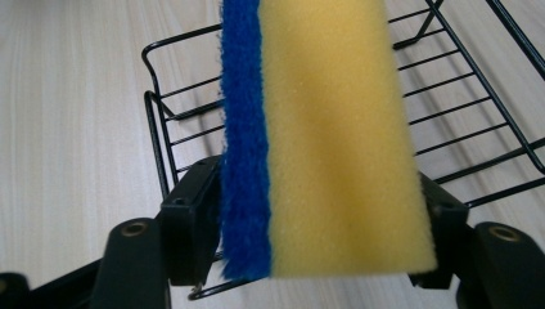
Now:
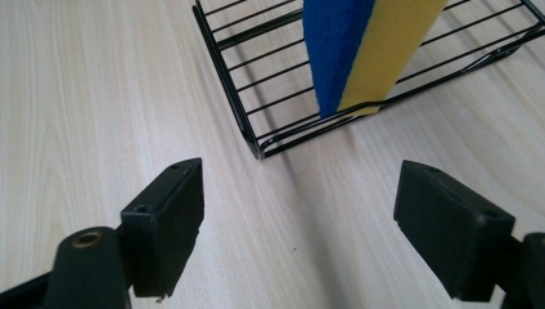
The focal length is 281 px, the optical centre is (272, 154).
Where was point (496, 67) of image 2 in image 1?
[477, 179]
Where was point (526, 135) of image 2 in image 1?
hidden
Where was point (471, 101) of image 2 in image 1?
hidden
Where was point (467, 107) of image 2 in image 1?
hidden
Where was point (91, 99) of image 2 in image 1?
[44, 166]
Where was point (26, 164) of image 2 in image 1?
out of view
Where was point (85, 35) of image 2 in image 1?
[45, 88]
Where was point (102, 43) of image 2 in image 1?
[62, 99]
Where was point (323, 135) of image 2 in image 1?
hidden
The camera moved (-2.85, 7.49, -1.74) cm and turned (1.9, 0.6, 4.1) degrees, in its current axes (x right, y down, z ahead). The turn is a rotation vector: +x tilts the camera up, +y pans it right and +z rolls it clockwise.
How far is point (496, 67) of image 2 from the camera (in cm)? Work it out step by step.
In image 1: (477, 179)
Lens distortion: small
Without the rotation = (477, 179) rotated by (-1.9, -0.6, -4.1) degrees = (475, 174)
Disparity in y = 174 - 67 = 107 px
Pixels from centre = 174 - 154 = 20 px
Depth = (focal length · move down - pixels from centre · move ahead) / disparity = (281 · 7.49 - 20 · (-1.74)) / 107 = (2104.69 - (-34.8)) / 107 = 2139.49 / 107 = 20.0 cm
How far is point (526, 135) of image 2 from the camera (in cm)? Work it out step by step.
In image 1: hidden, so can't triangulate
Depth ≈ 18.1 cm
